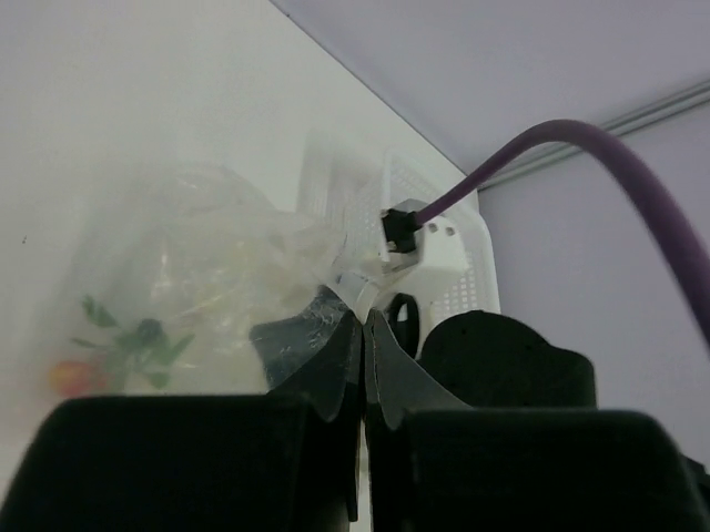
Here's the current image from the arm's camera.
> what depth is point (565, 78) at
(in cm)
73.5 centimetres
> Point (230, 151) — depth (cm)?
46.4 centimetres
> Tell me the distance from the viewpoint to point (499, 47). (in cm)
67.9 centimetres
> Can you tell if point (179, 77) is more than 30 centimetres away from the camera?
yes
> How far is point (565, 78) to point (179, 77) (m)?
0.626 metres
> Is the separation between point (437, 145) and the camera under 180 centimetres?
yes
